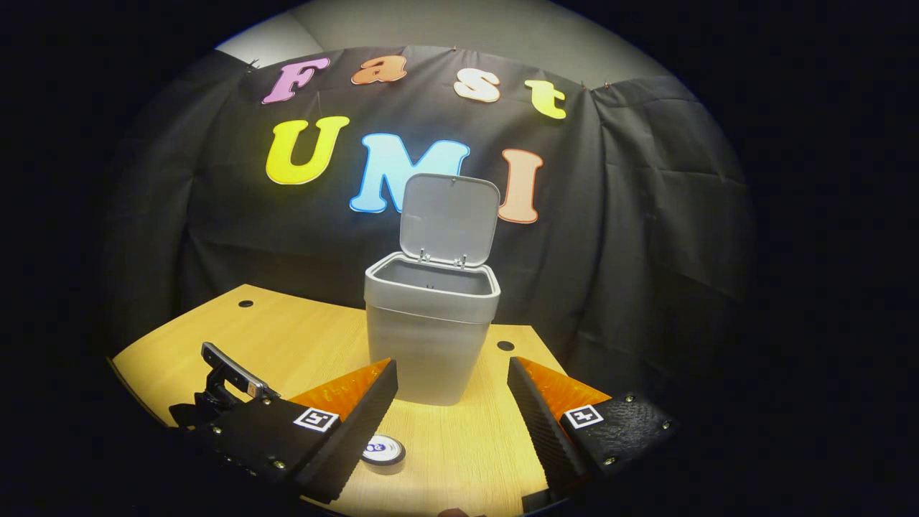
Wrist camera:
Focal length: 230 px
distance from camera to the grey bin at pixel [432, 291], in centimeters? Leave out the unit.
29.2
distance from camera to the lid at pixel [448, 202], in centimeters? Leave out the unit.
44.1
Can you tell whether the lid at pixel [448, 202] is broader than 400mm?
Nope
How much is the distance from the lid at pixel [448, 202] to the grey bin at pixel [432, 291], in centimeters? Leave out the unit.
23.5
